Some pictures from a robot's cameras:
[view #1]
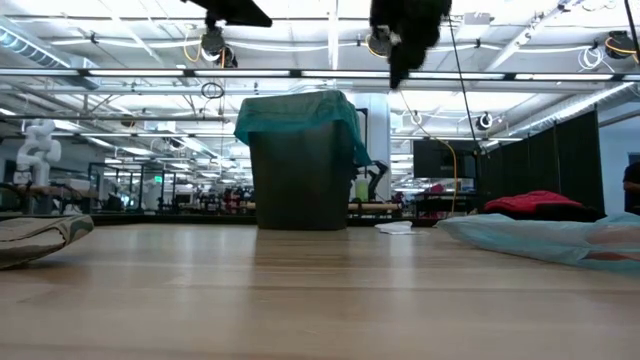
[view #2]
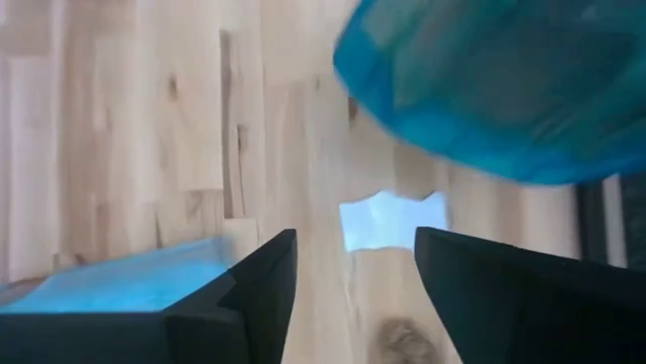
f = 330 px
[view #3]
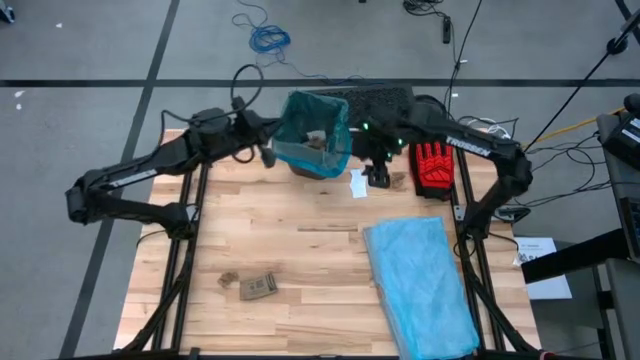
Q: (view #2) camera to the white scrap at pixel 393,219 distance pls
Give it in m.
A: About 0.331 m
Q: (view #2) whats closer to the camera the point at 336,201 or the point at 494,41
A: The point at 494,41
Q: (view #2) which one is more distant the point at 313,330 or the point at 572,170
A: The point at 313,330
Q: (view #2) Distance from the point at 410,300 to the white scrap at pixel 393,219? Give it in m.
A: About 0.083 m
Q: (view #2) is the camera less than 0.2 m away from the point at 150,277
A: No
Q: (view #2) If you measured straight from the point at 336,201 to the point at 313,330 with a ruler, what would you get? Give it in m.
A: About 0.130 m
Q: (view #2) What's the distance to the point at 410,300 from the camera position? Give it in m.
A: About 0.327 m
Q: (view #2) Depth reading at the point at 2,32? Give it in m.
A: About 0.345 m
